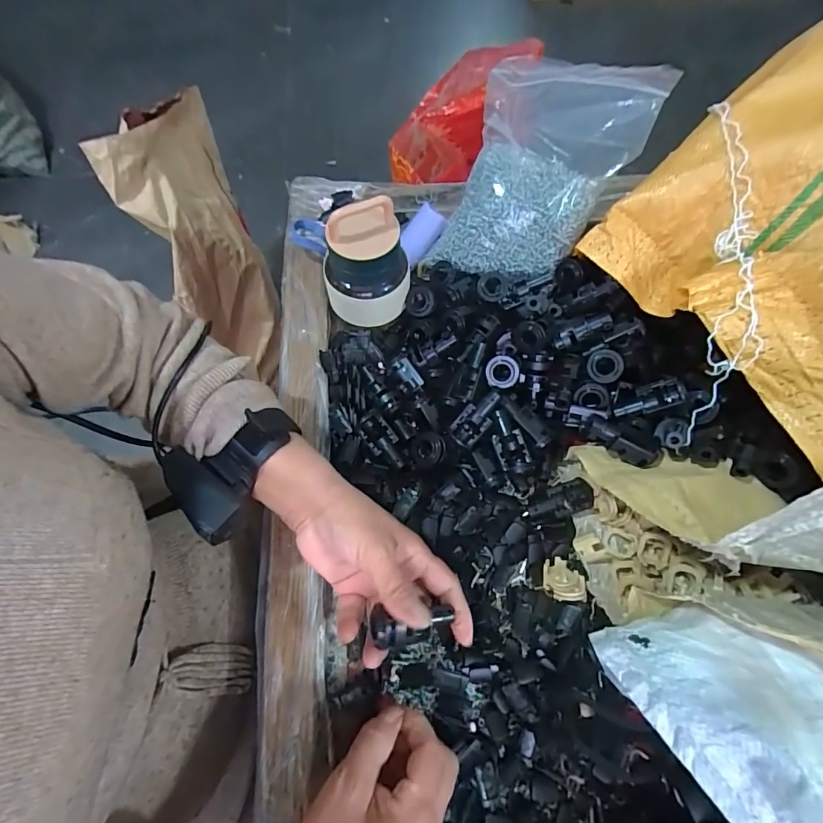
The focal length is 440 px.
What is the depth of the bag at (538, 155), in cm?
39.5
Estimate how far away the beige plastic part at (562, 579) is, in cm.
34.0
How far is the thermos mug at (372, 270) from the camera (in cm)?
38.8
